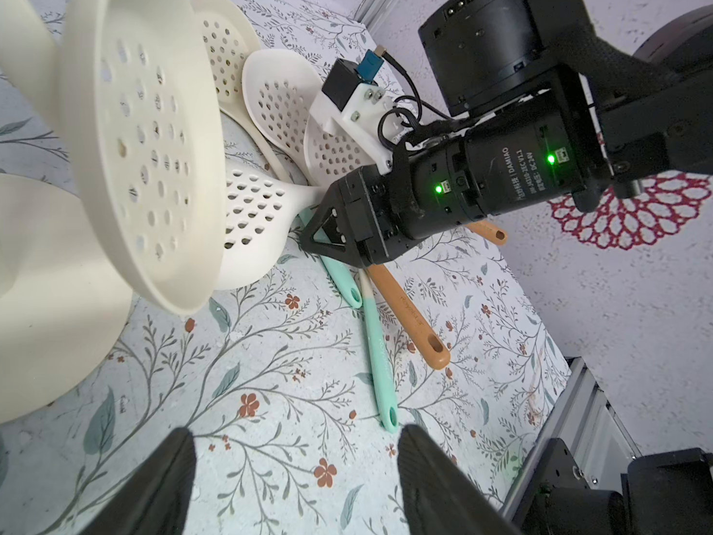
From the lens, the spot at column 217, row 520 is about 0.072m away.
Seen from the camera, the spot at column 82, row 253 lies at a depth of 0.184m.
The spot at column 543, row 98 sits 0.193m from the camera.
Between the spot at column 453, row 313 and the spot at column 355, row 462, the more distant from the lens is the spot at column 453, row 313.
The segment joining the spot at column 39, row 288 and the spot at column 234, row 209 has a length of 0.130m.
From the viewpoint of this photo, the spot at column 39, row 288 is 0.163m away.
